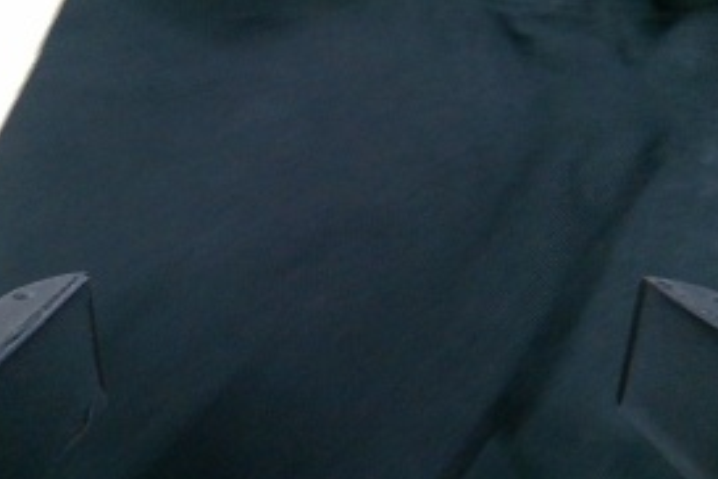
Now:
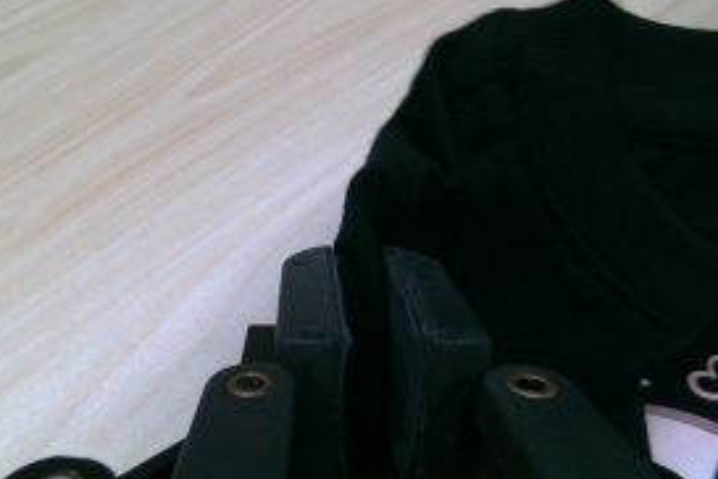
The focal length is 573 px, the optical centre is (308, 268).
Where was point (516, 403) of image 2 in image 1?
on the gripper
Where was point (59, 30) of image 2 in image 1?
out of view
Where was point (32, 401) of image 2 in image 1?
out of view
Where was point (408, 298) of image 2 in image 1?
on the gripper
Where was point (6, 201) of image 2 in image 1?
out of view
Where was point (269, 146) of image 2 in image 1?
out of view
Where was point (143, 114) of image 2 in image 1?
out of view
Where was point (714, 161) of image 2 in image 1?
out of view
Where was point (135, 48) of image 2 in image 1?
out of view
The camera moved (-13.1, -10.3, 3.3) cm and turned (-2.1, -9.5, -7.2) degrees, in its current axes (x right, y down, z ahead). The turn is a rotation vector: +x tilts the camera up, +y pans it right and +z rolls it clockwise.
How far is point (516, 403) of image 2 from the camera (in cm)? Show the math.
Same point in image 1: it moves with the camera, so can't triangulate
Depth by eye ≈ 6.9 cm
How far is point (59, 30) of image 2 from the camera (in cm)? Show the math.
Same point in image 1: out of view, so can't triangulate
Depth by eye ≈ 21.5 cm
